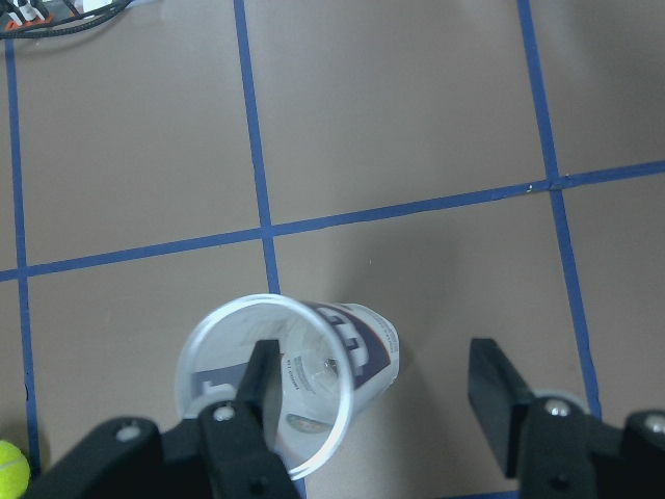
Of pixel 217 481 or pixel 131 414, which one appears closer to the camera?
pixel 217 481

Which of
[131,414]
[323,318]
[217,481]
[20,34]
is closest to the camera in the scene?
[217,481]

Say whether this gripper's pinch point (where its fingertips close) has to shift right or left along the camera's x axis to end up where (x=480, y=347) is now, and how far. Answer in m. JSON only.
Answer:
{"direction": "right", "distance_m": 0.031}

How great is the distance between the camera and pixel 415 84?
41.8 cm

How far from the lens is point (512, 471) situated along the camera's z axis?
11.9cm

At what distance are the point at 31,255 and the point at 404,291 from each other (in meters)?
0.348

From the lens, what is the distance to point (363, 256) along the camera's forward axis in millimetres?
410

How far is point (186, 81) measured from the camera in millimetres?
448

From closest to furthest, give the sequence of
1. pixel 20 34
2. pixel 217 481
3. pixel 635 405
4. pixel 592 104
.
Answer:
1. pixel 217 481
2. pixel 635 405
3. pixel 592 104
4. pixel 20 34

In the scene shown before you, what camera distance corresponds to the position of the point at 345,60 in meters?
0.429

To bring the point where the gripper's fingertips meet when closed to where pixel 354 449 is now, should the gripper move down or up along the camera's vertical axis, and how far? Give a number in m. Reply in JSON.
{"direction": "down", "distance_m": 0.125}

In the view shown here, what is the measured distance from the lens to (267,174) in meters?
0.429

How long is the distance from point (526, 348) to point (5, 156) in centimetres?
50.7

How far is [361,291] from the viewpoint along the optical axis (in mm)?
407

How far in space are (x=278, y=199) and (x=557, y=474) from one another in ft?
1.199

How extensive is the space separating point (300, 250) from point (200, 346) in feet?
0.671

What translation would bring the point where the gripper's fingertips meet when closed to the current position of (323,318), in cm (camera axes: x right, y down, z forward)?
(-1.9, -0.9, 4.2)

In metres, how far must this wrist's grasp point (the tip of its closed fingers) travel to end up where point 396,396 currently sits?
0.252

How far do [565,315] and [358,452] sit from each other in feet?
0.651

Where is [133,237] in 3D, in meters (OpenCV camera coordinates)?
(-0.188, -0.009, 0.440)

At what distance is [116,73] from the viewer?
459mm

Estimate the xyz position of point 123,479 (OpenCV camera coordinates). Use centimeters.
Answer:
(-4.3, 4.5, 9.5)

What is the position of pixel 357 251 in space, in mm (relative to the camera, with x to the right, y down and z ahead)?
(14, 3, 411)

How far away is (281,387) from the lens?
0.145m

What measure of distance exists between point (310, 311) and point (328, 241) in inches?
8.50

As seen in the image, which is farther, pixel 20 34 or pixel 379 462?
pixel 20 34
